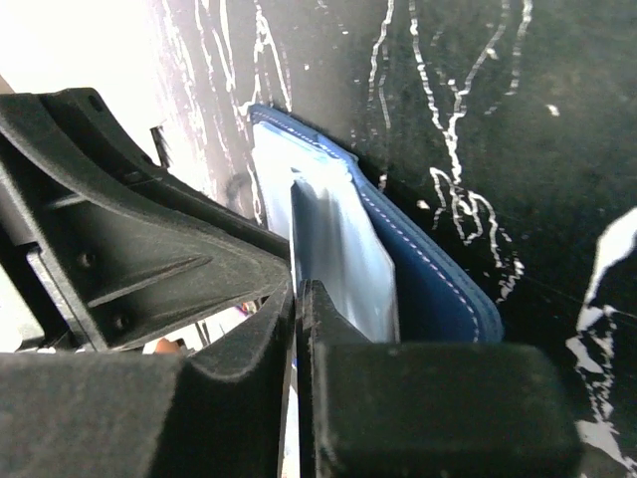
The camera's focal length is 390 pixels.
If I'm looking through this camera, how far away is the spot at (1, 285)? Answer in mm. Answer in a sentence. It's about 137 mm away.
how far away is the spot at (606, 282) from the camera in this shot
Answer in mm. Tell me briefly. Estimated at 71 mm.
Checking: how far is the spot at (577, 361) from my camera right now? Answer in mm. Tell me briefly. Maybe 83 mm.
